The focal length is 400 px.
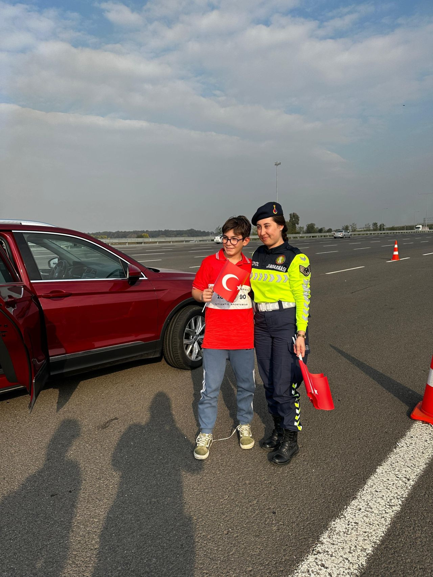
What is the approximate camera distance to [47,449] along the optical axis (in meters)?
2.94

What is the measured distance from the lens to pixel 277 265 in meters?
2.69

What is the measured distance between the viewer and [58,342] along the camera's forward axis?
348 centimetres

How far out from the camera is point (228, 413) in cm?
351

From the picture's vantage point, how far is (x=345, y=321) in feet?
22.1

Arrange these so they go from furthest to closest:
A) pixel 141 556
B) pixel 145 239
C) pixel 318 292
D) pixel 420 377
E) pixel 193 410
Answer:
1. pixel 145 239
2. pixel 318 292
3. pixel 420 377
4. pixel 193 410
5. pixel 141 556

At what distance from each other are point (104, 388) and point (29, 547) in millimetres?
2033

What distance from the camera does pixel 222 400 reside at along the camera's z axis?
3781 millimetres

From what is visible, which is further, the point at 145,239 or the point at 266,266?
the point at 145,239

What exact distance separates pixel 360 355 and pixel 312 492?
286 cm

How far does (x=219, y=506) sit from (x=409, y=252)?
22.4 meters

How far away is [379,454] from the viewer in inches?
110

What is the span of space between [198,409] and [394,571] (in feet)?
5.71

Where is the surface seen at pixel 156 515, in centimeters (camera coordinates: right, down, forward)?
(-34, 127, 225)

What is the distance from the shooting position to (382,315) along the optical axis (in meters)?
7.10

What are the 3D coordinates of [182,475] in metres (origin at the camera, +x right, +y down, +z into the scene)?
(-0.22, 1.22, 2.62)

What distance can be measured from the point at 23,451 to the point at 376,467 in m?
2.48

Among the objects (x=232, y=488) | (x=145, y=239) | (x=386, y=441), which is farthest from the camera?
(x=145, y=239)

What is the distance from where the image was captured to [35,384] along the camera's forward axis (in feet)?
9.54

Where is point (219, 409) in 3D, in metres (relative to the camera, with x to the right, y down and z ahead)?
(0.03, 1.08, 3.58)

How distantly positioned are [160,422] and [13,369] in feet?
4.01

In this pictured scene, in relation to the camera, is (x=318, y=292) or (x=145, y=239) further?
(x=145, y=239)

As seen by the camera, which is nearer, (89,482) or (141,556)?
(141,556)
